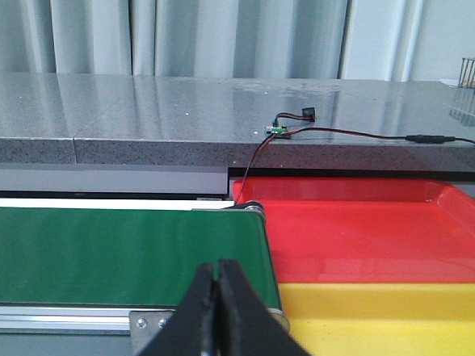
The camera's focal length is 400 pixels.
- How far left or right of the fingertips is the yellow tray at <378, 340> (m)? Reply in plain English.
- The left/right gap between the gripper fingers and the yellow tray at <378, 340> measures 0.138 m right.
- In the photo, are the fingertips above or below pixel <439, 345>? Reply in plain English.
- The fingertips appear above pixel <439, 345> in the photo.
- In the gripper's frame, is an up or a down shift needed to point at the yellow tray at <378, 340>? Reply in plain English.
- In the end effector's frame, the vertical direction toward the yellow tray at <378, 340> is down.
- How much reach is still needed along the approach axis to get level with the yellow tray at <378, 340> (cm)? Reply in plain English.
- The axial distance from the jaws to the yellow tray at <378, 340> is 18.1 cm.
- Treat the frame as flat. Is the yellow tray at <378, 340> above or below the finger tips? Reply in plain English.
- The yellow tray at <378, 340> appears below the finger tips in the frame.
